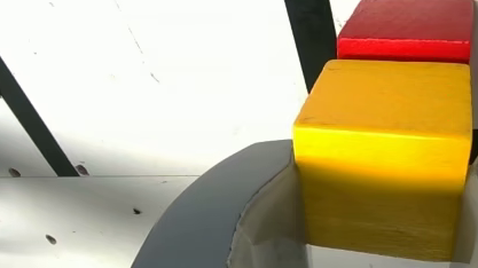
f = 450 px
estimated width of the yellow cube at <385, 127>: 39 mm
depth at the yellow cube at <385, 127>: 98 mm
